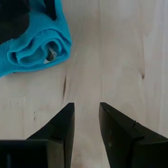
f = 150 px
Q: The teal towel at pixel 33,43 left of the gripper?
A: Yes
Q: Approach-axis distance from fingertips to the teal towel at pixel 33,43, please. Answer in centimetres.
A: 6.8 cm forward.
